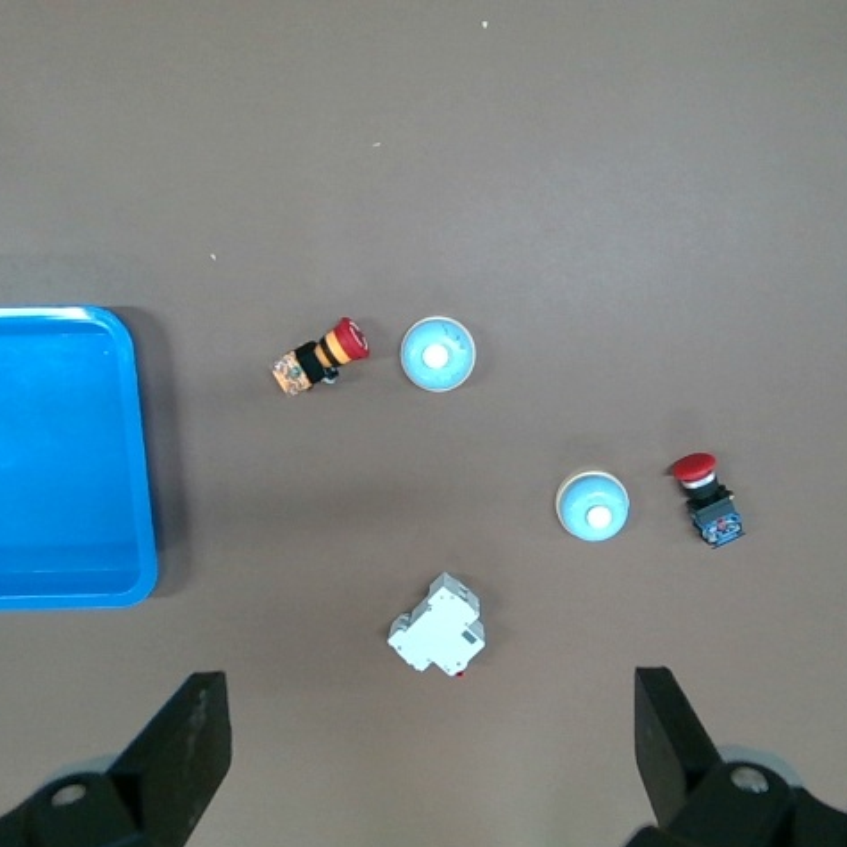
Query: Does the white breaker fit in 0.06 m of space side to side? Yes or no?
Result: No
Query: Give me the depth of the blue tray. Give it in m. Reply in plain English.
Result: I'd say 0.579 m.
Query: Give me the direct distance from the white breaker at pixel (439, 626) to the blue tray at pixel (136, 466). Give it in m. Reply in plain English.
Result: About 0.292 m.
